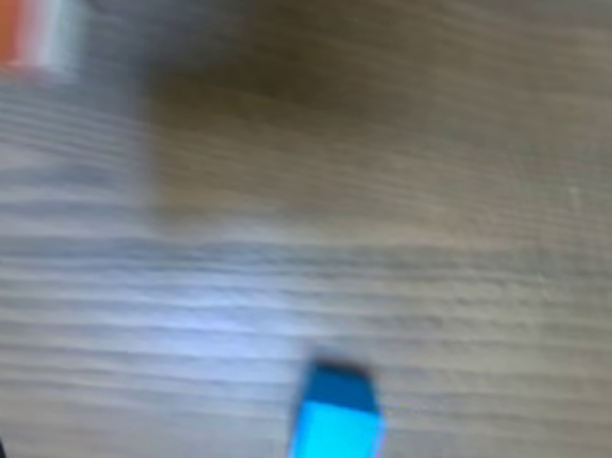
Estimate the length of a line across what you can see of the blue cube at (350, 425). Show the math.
Real span ≈ 2.9 cm
Opposite edges: (297, 415), (382, 431)
Span in pixels = √((382 - 297)² + (431 - 415)²) = 86 px
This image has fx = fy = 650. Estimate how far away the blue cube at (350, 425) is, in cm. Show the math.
Depth = focal length × real span / span in pixels = 650 × 2.9 / 86 = 21.9 cm
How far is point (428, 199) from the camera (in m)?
0.220
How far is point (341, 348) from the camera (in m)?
0.233
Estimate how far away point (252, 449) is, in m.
0.243
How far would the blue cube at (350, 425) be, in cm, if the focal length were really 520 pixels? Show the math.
Depth = focal length × real span / span in pixels = 520 × 2.9 / 86 = 17.5 cm
